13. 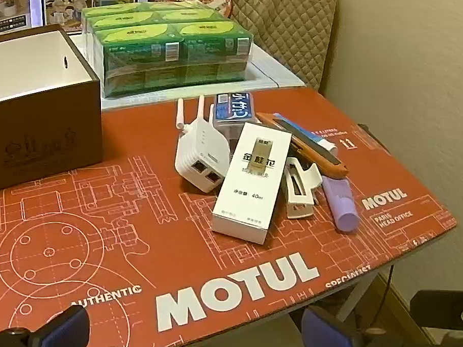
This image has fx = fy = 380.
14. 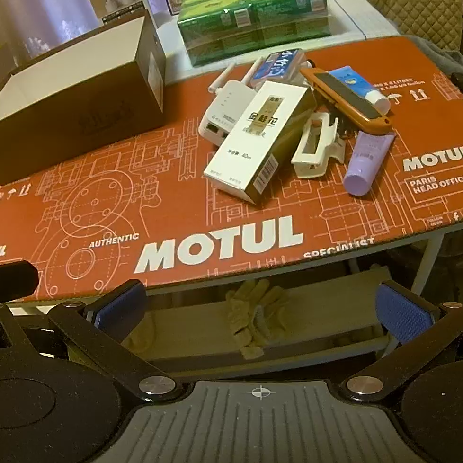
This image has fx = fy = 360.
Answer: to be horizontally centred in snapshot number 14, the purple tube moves left.
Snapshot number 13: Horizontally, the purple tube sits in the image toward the right.
